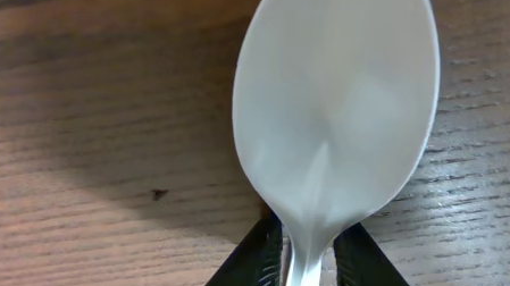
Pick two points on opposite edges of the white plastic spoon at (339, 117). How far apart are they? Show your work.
Real span ≈ 4.5 cm
Endpoints: (233, 117), (434, 117)
Span in the image = 434 - 233 = 201 px
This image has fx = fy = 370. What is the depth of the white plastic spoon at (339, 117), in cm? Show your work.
Distance = focal length * real span / span in the image = 370 * 4.5 / 201 = 8.3 cm
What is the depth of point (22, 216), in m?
0.10
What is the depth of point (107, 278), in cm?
10.4
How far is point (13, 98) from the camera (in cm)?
8.2
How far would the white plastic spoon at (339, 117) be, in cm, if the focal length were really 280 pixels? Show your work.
Distance = focal length * real span / span in the image = 280 * 4.5 / 201 = 6.3 cm
